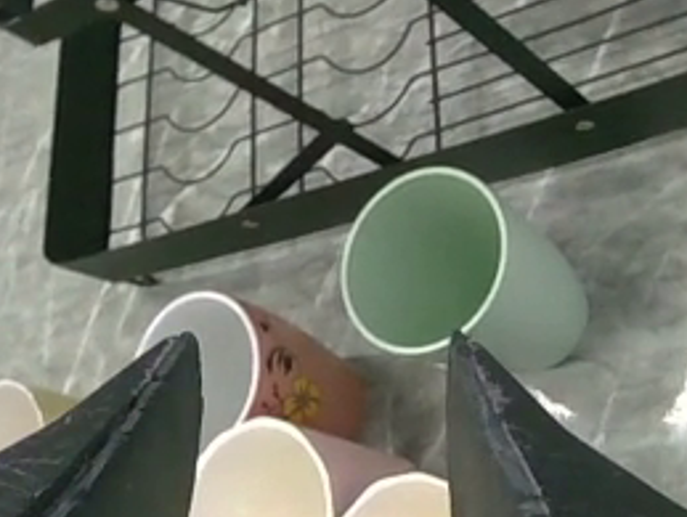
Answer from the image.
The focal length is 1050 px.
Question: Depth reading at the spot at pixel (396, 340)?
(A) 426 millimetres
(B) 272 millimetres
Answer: A

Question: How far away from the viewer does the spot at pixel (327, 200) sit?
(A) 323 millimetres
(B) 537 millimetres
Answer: B

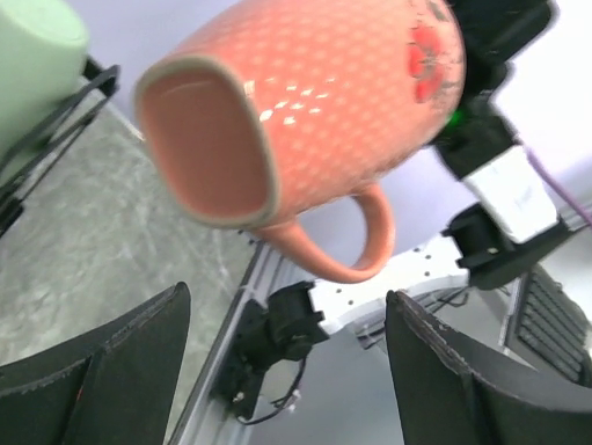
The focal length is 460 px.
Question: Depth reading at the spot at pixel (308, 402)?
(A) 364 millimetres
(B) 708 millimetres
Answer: B

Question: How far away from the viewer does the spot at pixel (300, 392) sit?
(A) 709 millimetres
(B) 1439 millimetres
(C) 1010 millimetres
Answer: A

